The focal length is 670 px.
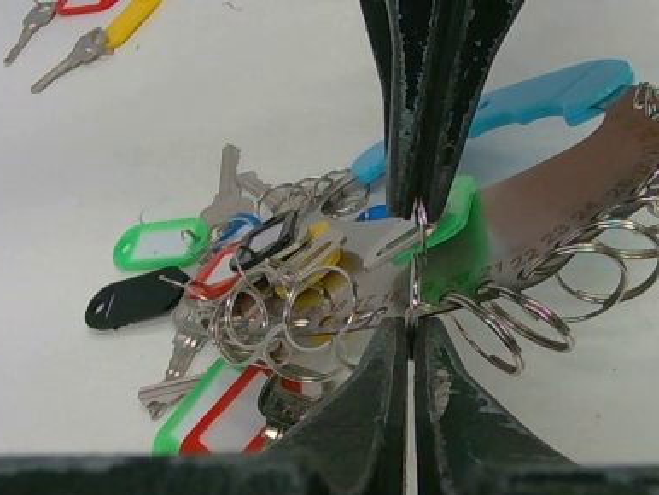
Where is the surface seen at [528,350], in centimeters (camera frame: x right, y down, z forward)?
(6.2, 3.2, 20.1)

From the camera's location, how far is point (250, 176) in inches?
11.50

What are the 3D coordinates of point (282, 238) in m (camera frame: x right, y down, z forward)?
(-0.014, -0.003, 0.206)

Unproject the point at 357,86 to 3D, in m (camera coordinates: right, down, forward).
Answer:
(0.013, -0.071, 0.294)

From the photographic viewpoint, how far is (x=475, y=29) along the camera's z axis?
112mm

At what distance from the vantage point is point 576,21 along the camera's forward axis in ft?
0.861

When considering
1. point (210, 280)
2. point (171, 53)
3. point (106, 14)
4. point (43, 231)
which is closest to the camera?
point (210, 280)

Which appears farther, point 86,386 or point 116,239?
point 116,239

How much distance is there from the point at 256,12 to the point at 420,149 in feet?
0.833

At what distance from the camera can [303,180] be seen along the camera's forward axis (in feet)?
0.908

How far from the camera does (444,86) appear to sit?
12.0 centimetres

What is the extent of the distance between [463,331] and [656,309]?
60 mm

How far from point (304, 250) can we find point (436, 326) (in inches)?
2.64

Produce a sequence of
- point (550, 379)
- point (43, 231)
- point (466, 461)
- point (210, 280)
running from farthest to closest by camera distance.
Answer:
point (43, 231) → point (210, 280) → point (550, 379) → point (466, 461)

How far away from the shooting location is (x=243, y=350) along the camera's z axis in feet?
0.629

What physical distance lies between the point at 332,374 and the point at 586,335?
0.267ft

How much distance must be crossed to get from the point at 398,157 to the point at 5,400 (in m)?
0.222

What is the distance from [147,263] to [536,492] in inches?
10.63

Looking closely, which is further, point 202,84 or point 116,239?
point 202,84

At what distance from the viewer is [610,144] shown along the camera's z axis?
0.443 ft

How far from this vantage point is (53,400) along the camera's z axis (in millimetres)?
272

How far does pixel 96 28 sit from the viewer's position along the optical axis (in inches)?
15.80

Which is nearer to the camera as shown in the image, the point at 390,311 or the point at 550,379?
the point at 390,311
